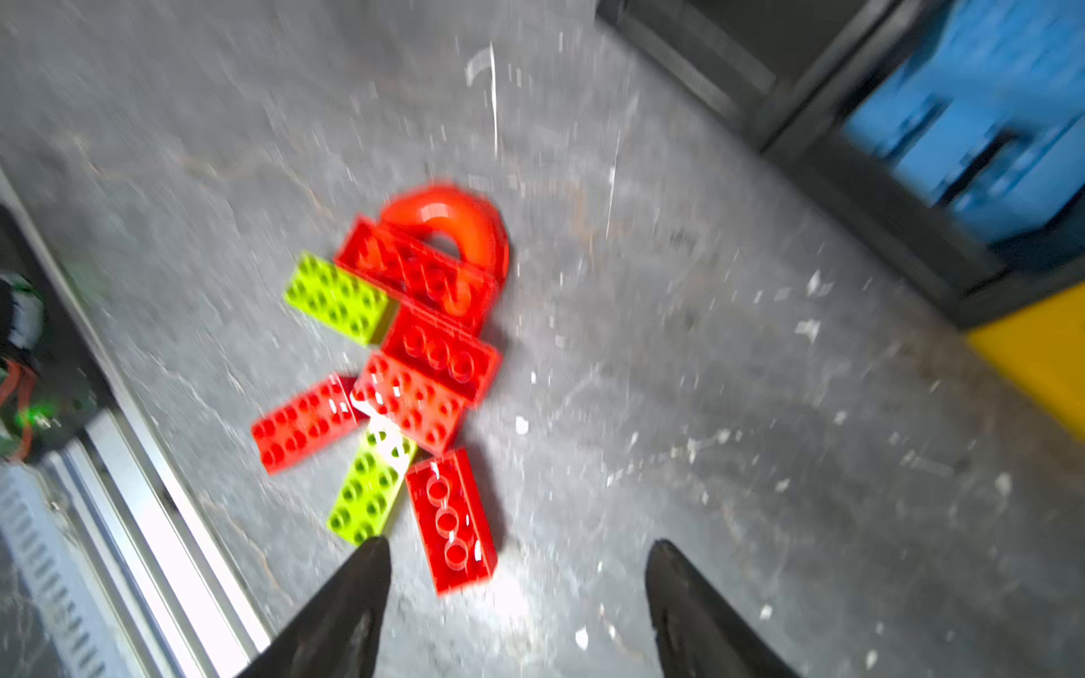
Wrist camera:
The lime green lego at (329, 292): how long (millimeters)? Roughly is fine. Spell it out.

Sixty-eight millimetres.

